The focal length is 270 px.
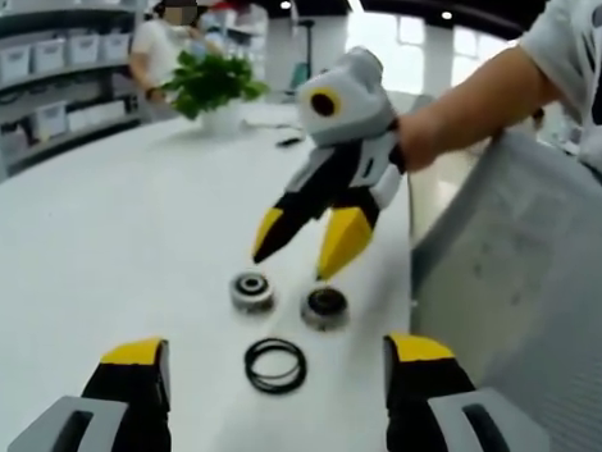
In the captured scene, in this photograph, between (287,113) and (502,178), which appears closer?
(502,178)

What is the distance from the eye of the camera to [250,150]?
2.303 feet

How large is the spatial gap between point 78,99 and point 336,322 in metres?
2.888

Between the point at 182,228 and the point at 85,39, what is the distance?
227.3cm

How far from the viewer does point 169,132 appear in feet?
3.141

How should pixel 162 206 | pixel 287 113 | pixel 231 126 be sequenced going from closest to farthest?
1. pixel 162 206
2. pixel 231 126
3. pixel 287 113

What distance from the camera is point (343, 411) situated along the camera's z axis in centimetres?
16.1

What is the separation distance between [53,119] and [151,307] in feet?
7.886

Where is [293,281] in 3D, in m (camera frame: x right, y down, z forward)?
(-0.007, 0.057, 0.280)

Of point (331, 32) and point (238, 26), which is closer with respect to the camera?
point (238, 26)

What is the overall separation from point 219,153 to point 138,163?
22.3 cm

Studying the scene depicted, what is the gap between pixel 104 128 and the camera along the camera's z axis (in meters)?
2.000

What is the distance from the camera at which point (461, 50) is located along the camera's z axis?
3.545 m

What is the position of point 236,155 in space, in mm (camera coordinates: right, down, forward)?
(-163, -179, 662)

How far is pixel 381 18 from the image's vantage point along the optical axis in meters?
3.693

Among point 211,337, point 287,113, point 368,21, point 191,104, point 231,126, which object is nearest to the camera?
point 211,337

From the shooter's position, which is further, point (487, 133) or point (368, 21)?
point (368, 21)

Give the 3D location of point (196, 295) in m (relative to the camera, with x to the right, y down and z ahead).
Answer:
(-0.102, 0.070, 0.250)

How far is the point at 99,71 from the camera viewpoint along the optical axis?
1.674 m

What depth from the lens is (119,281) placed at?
250mm

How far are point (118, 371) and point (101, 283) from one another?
0.238 metres

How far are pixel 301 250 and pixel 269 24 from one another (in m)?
5.192

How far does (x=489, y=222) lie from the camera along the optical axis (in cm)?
25.3
